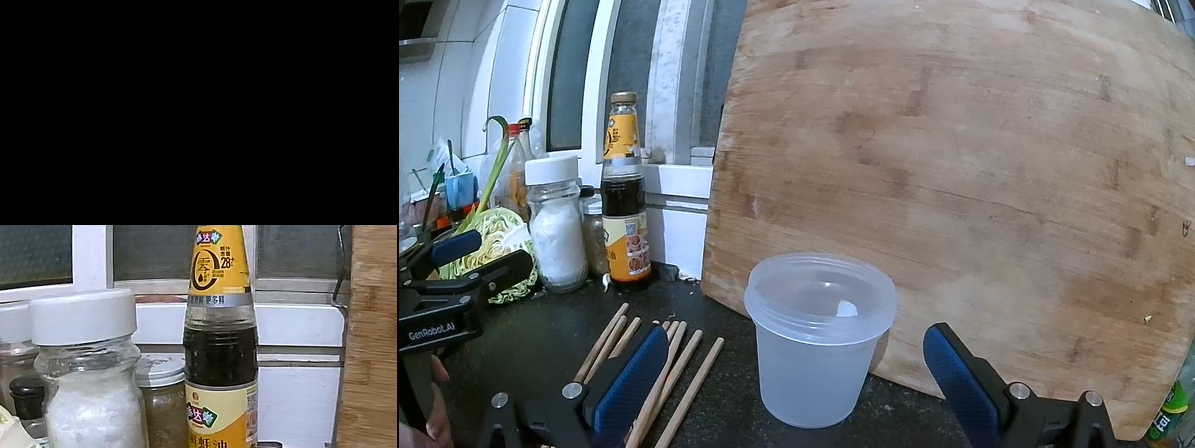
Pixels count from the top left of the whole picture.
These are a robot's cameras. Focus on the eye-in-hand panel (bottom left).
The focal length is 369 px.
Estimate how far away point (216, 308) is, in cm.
26.2
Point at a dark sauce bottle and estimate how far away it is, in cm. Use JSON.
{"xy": [221, 353], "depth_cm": 26.9}
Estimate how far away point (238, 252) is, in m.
0.26
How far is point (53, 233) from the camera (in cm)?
36.9
